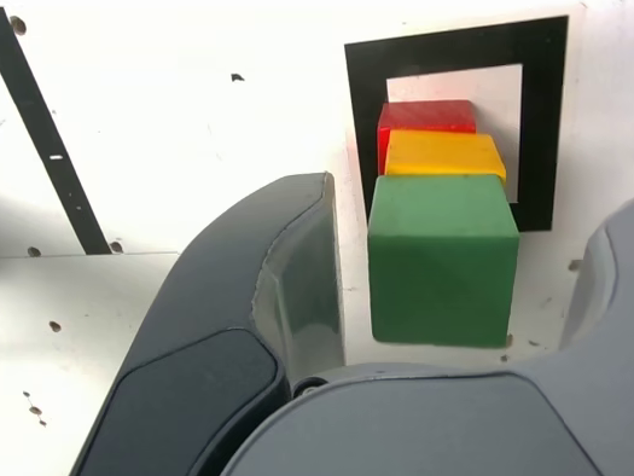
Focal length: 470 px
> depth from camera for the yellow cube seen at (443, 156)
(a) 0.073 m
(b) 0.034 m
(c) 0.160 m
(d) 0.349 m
c
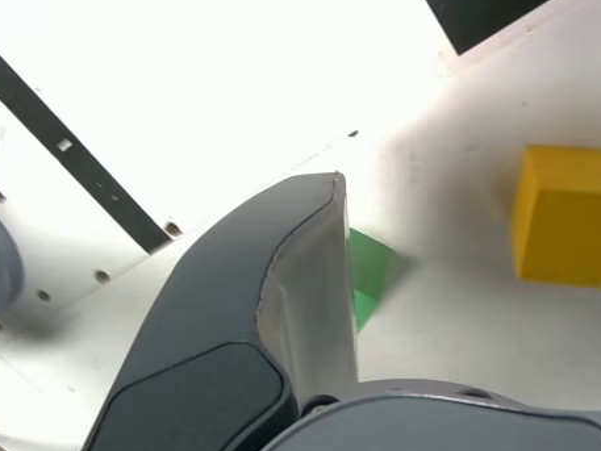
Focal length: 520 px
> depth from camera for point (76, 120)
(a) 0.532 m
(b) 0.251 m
b
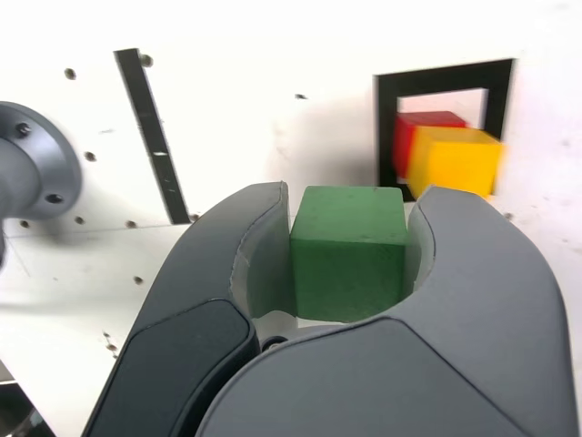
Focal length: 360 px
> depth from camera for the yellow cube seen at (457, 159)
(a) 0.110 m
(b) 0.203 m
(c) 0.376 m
b
